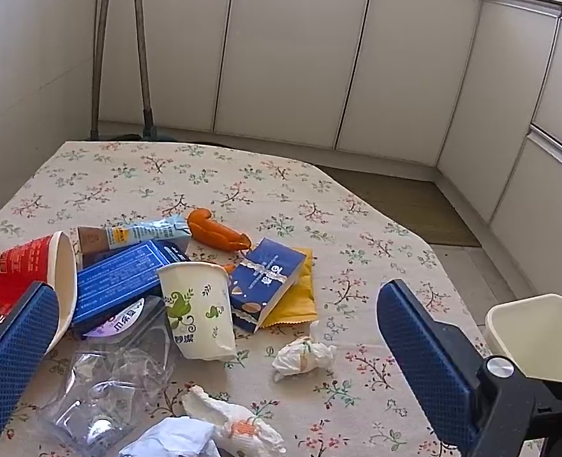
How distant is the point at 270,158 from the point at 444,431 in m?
0.640

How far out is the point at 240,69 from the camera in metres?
1.095

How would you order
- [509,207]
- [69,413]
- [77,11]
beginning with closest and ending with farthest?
[69,413] → [77,11] → [509,207]

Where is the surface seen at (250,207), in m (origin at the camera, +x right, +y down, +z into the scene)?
(-0.043, -0.029, 0.554)

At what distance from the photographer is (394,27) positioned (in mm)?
1060

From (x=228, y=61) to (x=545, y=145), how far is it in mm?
922

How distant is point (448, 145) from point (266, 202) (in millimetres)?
979

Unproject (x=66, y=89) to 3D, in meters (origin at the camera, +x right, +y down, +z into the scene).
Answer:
(-0.538, -0.345, 0.841)

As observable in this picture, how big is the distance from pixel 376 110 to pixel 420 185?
1.133 ft

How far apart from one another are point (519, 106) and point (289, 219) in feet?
2.653

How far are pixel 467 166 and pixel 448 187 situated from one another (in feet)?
0.532

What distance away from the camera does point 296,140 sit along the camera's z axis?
4.113 feet

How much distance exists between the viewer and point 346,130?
1.251m

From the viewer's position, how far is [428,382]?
8.5cm

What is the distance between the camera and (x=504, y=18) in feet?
3.044

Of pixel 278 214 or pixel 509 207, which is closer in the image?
pixel 278 214

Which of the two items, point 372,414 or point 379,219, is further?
point 379,219

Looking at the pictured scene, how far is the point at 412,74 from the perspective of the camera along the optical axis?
1154mm

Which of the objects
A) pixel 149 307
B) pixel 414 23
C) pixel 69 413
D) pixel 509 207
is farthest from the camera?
pixel 414 23

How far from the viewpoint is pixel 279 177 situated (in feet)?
2.106

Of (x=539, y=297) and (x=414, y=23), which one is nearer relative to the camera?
(x=539, y=297)

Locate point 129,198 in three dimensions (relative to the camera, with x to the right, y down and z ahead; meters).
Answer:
(-0.205, -0.038, 0.508)

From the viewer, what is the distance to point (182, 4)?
3.140 ft
